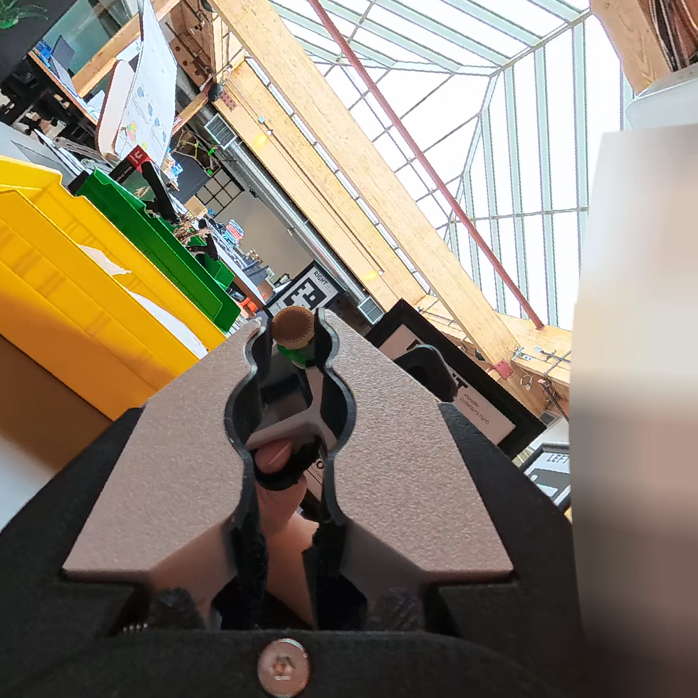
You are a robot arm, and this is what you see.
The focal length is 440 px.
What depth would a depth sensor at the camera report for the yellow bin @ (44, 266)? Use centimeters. 32.3 centimeters
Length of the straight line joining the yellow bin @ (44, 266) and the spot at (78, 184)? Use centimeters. 66.7 centimeters
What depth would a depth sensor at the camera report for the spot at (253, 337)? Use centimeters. 11.7 centimeters
